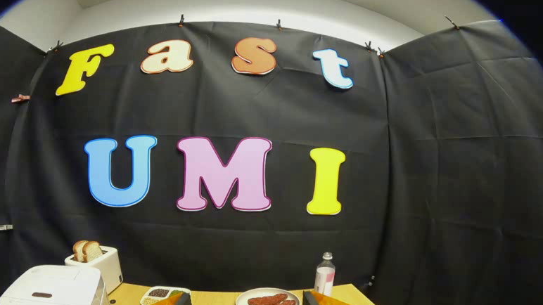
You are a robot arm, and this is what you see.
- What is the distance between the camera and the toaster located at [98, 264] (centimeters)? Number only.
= 45.6
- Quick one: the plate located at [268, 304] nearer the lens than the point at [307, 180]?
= Yes
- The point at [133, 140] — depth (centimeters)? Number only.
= 76.2
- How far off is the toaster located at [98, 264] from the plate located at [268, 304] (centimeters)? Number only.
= 56.0
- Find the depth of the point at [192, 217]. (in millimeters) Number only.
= 758
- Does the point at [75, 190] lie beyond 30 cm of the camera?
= Yes
